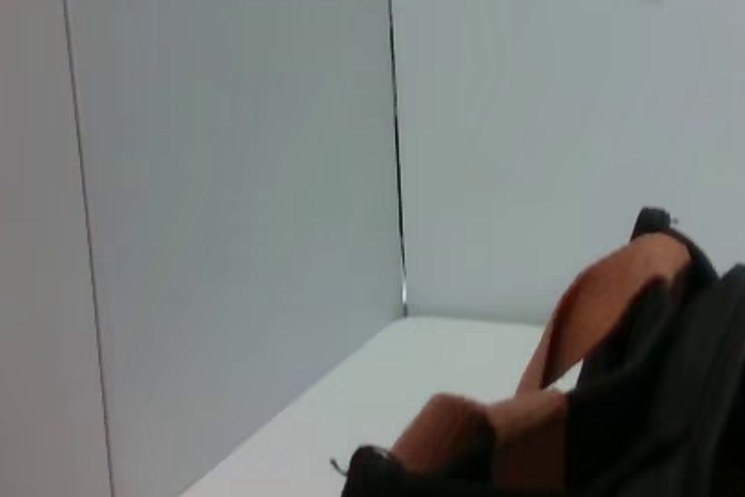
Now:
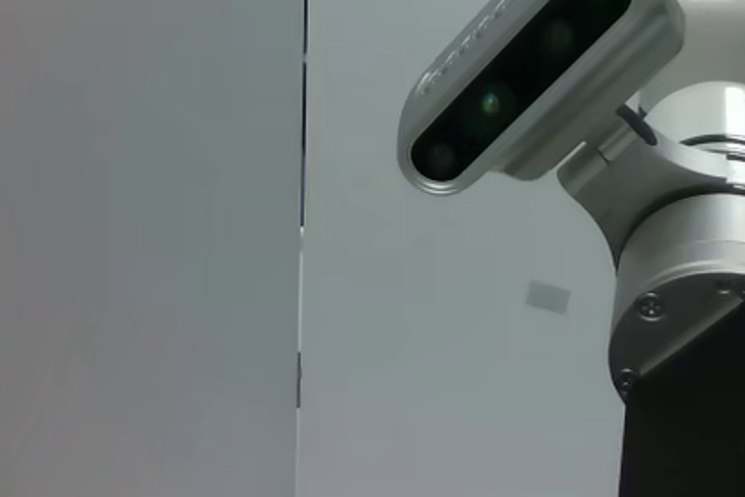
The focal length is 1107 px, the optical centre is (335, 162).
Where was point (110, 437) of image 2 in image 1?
[225, 145]
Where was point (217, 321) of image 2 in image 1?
[313, 33]
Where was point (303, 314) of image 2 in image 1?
[395, 23]
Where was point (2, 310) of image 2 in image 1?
[111, 26]
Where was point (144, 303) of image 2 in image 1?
[243, 16]
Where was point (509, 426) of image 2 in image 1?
[607, 117]
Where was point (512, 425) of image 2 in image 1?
[610, 115]
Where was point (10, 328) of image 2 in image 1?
[120, 44]
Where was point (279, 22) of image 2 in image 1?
out of view
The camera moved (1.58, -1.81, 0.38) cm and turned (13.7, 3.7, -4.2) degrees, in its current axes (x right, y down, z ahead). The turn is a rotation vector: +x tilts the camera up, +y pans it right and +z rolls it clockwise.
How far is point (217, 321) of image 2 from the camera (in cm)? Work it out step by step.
Match in image 1: (313, 33)
Lens distortion: small
Without the rotation = (313, 33) rotated by (-13.7, -3.7, 4.2) degrees = (241, 295)
Parallax in y = 295 - 321 = -26 px
Pixels from centre = 295 - 162 = 133 px
Depth = (focal length × move down - pixels from centre × move ahead) / parallax = (1107 × (-1.81) - 133 × 0.38) / (-26) = (-2003.67 - 50.54) / (-26) = -2054.21 / (-26) = 79.0 cm
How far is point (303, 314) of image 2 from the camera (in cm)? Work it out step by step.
Match in image 1: (395, 23)
Lens distortion: small
Without the rotation = (395, 23) rotated by (-13.7, -3.7, 4.2) degrees = (323, 291)
Parallax in y = 291 - 314 = -23 px
Pixels from centre = 291 - 162 = 129 px
Depth = (focal length × move down - pixels from centre × move ahead) / parallax = (1107 × (-1.81) - 129 × 0.38) / (-23) = (-2003.67 - 49.02) / (-23) = -2052.69 / (-23) = 89.2 cm
